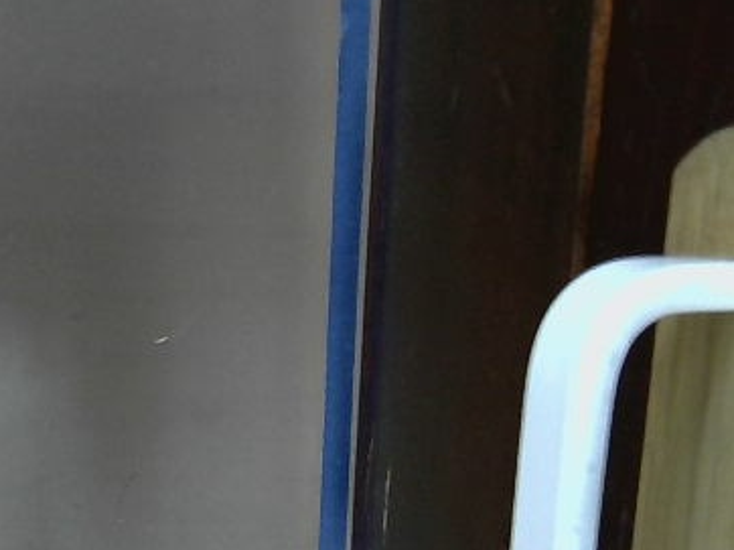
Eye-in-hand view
the white bent handle at column 560, row 542 → point column 17, row 80 length - 203 millimeters
point column 276, row 63 → point column 520, row 90 length - 94 millimeters
point column 599, row 433 → point column 720, row 392 length - 28 millimeters
point column 169, row 201 → point column 343, row 370 length - 80 millimeters
lens-to-white bent handle at column 560, row 542 distance - 146 millimeters
camera range to point column 343, row 370 - 316 millimeters
point column 720, row 392 depth (from camera) - 162 millimeters
